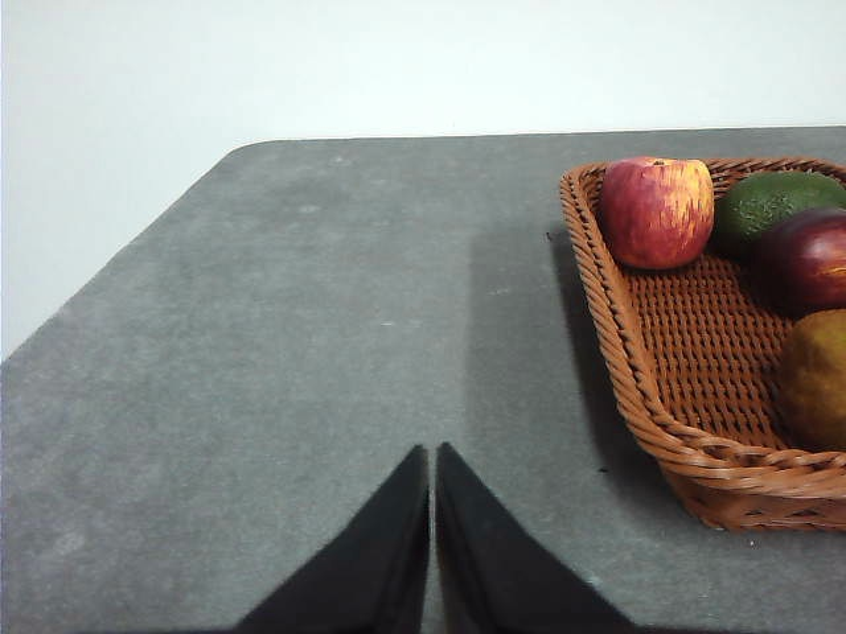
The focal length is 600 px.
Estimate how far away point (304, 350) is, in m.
0.35
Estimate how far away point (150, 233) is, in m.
0.51
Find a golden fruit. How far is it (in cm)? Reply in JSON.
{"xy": [814, 381], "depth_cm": 24.6}
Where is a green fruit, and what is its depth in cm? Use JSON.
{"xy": [773, 204], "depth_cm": 36.6}
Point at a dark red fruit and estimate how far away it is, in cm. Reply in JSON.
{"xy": [807, 258], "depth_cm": 31.7}
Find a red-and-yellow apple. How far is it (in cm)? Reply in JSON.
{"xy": [657, 213], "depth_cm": 35.8}
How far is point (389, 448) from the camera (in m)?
0.28
